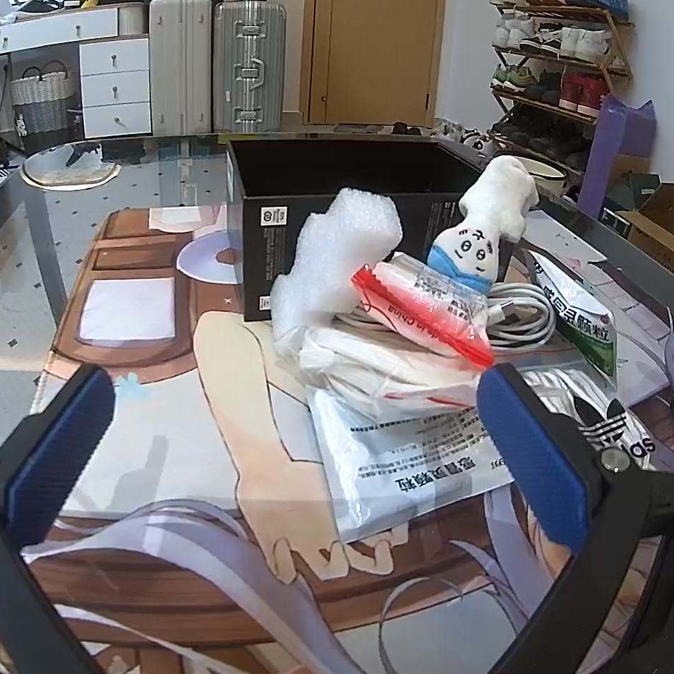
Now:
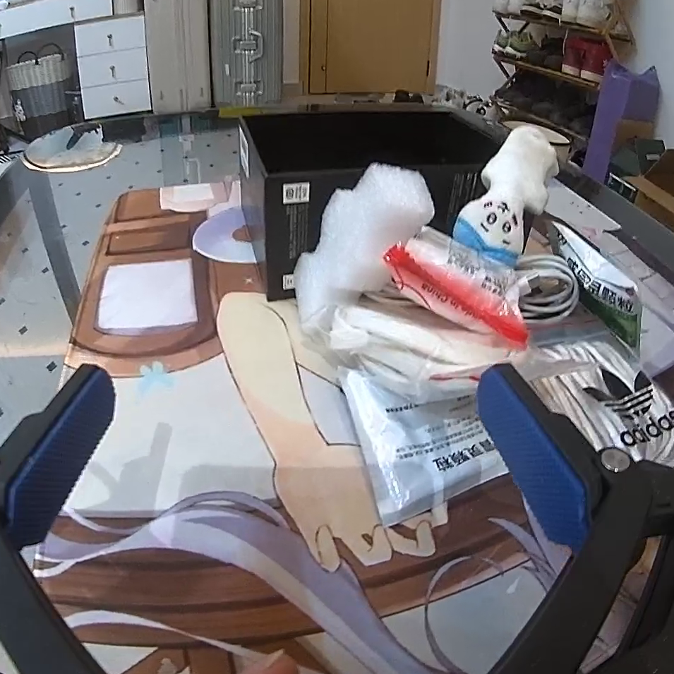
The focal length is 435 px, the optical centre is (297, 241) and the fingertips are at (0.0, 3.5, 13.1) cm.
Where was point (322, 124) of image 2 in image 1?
[304, 150]
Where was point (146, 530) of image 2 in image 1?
[108, 531]
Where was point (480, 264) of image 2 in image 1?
[449, 288]
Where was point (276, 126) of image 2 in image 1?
[257, 150]
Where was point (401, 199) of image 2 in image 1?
[369, 223]
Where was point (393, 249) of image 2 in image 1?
[360, 271]
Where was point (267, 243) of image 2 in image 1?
[245, 264]
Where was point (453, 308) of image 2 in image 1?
[419, 330]
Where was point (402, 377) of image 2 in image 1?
[366, 397]
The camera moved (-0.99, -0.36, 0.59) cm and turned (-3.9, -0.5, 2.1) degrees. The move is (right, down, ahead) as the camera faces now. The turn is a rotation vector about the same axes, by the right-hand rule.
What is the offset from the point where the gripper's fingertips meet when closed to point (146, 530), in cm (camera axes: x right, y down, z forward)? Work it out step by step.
In image 1: (108, 531)
Lens distortion: too large to triangulate
Depth by eye ≈ 12.3 cm
Right of the camera ≈ -5.4 cm
Down from the camera ≈ 10.3 cm
Offset = (right, down, depth) - fingertips = (-5.4, 10.3, 12.3) - (0.0, 3.5, 13.1) = (-5.4, 6.8, -0.8) cm
Would closing now pinch that exact spot? no
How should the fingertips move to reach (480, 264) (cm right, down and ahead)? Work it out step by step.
In image 1: (449, 288)
Lens distortion: too large to triangulate
Depth by eye ≈ 16.2 cm
Right of the camera ≈ 7.3 cm
Down from the camera ≈ 0.9 cm
Offset = (right, down, depth) - fingertips = (7.3, 0.9, 16.2) - (0.0, 3.5, 13.1) = (7.3, -2.6, 3.1) cm
Would closing now pinch that exact spot? no
